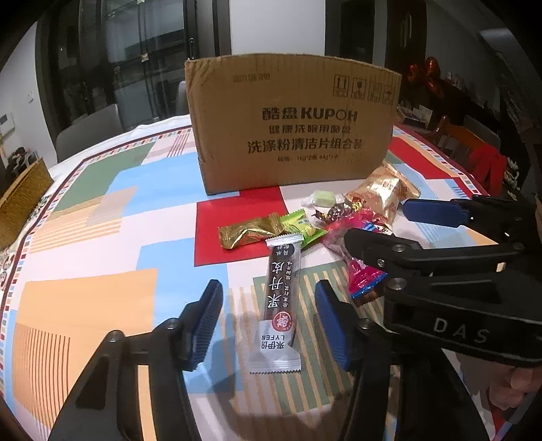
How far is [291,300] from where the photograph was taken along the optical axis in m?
0.134

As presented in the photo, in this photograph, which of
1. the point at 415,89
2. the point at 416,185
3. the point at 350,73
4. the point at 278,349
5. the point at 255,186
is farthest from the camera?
the point at 415,89

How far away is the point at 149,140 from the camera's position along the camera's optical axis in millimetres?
409

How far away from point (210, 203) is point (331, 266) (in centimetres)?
14.4

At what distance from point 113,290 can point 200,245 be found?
0.098 m

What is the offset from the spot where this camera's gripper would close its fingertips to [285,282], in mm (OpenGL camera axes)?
(12, -1, -11)

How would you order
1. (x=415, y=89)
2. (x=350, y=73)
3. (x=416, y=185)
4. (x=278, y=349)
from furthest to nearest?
(x=415, y=89) > (x=416, y=185) > (x=350, y=73) > (x=278, y=349)

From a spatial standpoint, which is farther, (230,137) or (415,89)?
(415,89)

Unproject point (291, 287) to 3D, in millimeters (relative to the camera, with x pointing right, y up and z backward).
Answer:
(16, -39, -140)

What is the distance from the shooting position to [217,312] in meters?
0.107

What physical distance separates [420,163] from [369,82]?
0.818 ft

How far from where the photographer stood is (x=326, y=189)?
0.239 metres

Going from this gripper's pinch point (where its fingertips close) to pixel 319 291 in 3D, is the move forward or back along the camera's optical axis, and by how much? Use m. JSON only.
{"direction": "back", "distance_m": 0.020}

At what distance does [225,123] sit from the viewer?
0.568ft

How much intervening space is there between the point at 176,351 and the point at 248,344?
0.075 metres

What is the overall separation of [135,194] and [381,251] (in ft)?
0.974

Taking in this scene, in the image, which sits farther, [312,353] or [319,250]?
[319,250]

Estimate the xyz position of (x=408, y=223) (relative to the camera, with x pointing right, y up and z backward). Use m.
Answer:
(0.161, 0.008, -0.202)

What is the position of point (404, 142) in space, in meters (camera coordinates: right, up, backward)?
(0.322, 0.206, -0.382)

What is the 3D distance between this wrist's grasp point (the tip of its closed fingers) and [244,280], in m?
0.036

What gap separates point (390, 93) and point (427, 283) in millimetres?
223

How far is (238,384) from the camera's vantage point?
0.350ft

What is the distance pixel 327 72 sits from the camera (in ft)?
0.489

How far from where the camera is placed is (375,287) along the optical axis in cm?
15.2

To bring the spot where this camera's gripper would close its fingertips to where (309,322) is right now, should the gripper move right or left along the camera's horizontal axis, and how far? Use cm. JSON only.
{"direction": "right", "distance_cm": 2.9}

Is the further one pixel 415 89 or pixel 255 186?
pixel 415 89

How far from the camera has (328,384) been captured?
0.104 m
